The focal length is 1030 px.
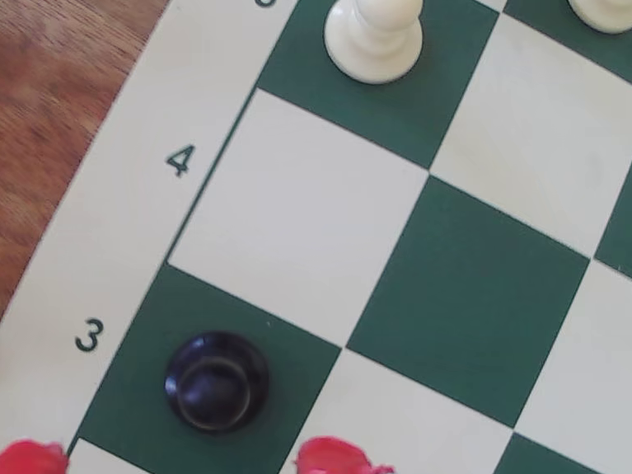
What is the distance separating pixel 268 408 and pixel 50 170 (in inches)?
2.41

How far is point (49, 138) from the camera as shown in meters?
0.190

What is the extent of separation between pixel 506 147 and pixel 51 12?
93 millimetres

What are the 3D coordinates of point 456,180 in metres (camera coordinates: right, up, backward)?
(0.027, 0.011, -0.194)

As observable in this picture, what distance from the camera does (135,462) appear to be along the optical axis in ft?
0.607

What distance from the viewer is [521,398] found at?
0.628 ft

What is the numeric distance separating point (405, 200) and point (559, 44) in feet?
0.154

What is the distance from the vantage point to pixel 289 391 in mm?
188

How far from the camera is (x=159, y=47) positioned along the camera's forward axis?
192 millimetres

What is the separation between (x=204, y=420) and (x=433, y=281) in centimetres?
5.0

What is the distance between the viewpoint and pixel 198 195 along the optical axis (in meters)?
0.190

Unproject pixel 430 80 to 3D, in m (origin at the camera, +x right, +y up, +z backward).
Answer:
(0.023, 0.031, -0.196)

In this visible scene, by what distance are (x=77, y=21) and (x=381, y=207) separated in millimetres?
70

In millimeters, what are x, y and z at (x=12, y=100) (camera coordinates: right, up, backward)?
(-58, 27, -190)

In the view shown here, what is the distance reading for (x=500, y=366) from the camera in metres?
0.192

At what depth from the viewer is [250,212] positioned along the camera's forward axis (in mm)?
191

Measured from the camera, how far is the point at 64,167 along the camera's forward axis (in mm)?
190

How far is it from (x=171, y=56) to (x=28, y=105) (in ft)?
0.097
